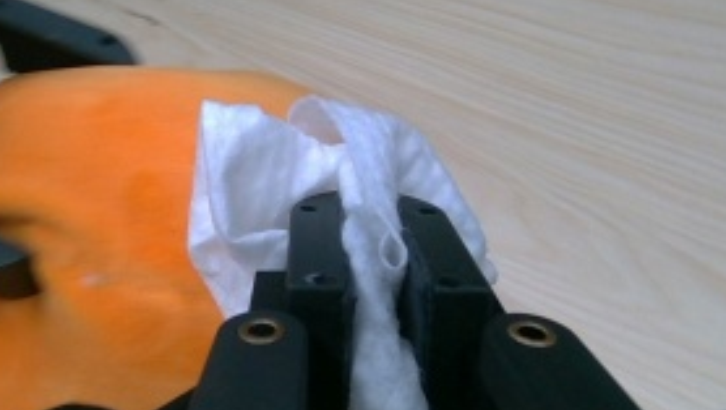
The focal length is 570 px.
As the crow flies, point (x=278, y=304) to the wet wipe at (x=379, y=199) is 3 cm.
The depth of the wet wipe at (x=379, y=199) is 10 cm.
Point (x=662, y=35) is farther from the camera than point (x=278, y=304) by 21 cm.
Measured from the camera, point (x=346, y=330) is 8 cm away.
Depth comparison of point (x=599, y=220) and point (x=139, y=6): the farther is point (x=139, y=6).
From the look of it, point (x=416, y=270) is 9 cm from the camera.
The range from the camera to point (x=554, y=299) is 19 cm.
